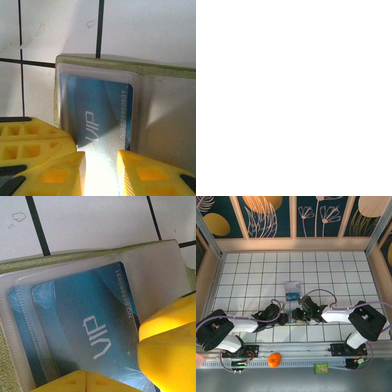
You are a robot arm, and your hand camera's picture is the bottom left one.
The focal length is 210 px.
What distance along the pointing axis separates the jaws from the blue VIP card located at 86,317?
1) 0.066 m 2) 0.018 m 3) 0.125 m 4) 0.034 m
2
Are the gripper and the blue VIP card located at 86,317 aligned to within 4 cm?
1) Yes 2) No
1
